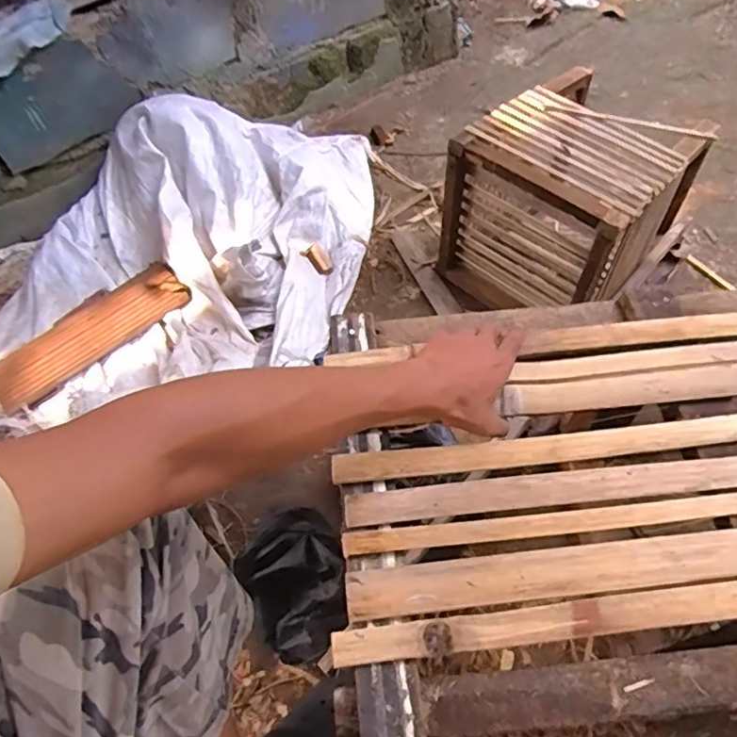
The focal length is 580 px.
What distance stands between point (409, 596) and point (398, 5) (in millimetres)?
1496

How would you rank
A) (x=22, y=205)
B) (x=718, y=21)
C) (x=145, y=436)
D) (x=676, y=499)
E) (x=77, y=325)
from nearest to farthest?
(x=145, y=436) < (x=676, y=499) < (x=77, y=325) < (x=22, y=205) < (x=718, y=21)

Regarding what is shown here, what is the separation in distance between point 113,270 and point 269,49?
0.65 metres

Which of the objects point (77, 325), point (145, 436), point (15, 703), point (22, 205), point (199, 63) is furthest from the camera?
point (199, 63)

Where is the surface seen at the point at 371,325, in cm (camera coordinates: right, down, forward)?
(0.4, -4.8, 64.7)

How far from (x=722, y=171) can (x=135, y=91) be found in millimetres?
1282

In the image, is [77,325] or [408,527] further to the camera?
[77,325]

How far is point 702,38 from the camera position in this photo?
1625 mm

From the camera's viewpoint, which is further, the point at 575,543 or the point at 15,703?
the point at 575,543

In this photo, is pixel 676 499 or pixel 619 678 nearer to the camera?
pixel 619 678

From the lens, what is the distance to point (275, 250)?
1.16 m

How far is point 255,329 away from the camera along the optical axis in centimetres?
107.6

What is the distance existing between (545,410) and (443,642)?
9.27 inches

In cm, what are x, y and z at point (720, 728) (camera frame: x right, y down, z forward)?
(43.7, 44.6, 71.3)

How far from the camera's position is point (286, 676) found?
2.568ft

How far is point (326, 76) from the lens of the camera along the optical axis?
147.8cm

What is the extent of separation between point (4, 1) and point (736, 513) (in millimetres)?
1520

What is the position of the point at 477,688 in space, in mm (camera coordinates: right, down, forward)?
(87, 256, 459)

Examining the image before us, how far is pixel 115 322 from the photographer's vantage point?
1.09 metres

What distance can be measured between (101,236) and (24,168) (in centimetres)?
20.4

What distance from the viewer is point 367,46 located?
149.2 cm

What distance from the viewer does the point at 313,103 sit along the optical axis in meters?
1.50

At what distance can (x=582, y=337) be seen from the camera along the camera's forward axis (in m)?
0.61
